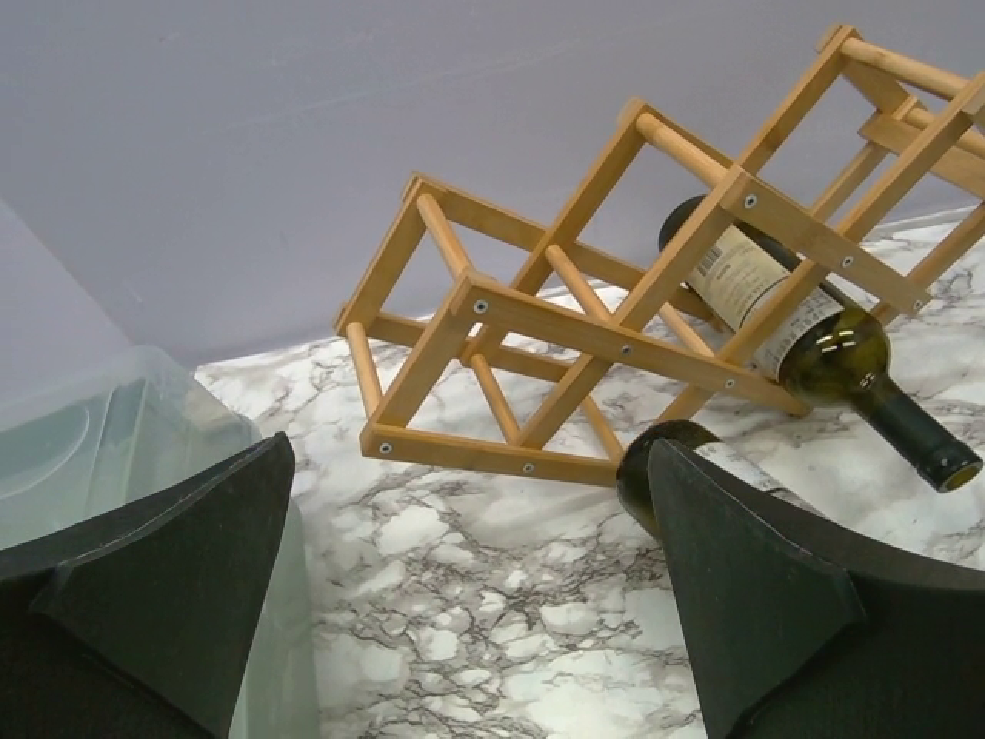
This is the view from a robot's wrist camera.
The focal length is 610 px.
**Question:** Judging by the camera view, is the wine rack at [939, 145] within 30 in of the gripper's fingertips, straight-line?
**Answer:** yes

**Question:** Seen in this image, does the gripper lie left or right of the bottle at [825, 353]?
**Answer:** left

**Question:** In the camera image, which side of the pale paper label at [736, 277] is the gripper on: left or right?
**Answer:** left

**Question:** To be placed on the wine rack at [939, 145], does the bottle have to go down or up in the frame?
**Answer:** up

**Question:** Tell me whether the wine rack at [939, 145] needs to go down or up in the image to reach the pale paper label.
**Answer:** down

